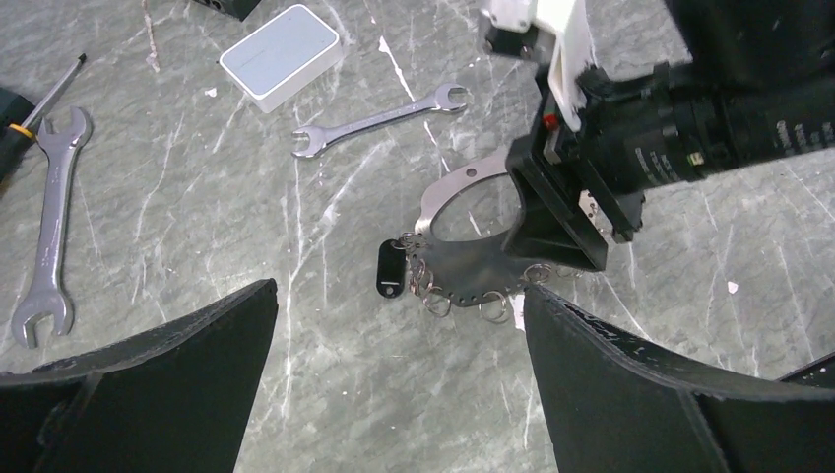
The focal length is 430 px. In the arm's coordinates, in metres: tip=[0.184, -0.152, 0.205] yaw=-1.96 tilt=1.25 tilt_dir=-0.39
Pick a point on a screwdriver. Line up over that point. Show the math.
Screwdriver: pixel (22, 132)
Spot straight below the gripper: (405, 351)
Gap right in the image ≈ -0.359 m
Gap up in the image ≈ 0.190 m
Image right, in the arm's axes = (cos(yaw), sin(yaw)) = (cos(-1.96), sin(-1.96)) = (-0.379, -0.925)
Image up, in the arm's axes = (-sin(yaw), cos(yaw)) = (0.925, -0.379)
Move = gap right * image right + gap up * image up = -0.359 * (-0.379, -0.925) + 0.190 * (0.925, -0.379) = (0.312, 0.260) m
Target = tip + move = (0.184, -0.152) + (0.312, 0.260) = (0.496, 0.108) m
Length of the move = sqrt(0.312^2 + 0.260^2) = 0.406 m
Already lined up (within 0.02 m)? 0.406 >= 0.02, so no
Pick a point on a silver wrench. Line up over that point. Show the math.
Silver wrench: pixel (436, 102)
Spot straight below the gripper: (405, 351)
Gap right in the image ≈ 0.025 m
Gap up in the image ≈ 0.229 m
Image right, in the arm's axes = (cos(yaw), sin(yaw)) = (cos(-1.96), sin(-1.96)) = (-0.379, -0.925)
Image up, in the arm's axes = (-sin(yaw), cos(yaw)) = (0.925, -0.379)
Move = gap right * image right + gap up * image up = 0.025 * (-0.379, -0.925) + 0.229 * (0.925, -0.379) = (0.202, -0.110) m
Target = tip + move = (0.184, -0.152) + (0.202, -0.110) = (0.386, -0.262) m
Length of the move = sqrt(0.202^2 + (-0.110)^2) = 0.230 m
Already lined up (within 0.02 m)? 0.230 >= 0.02, so no
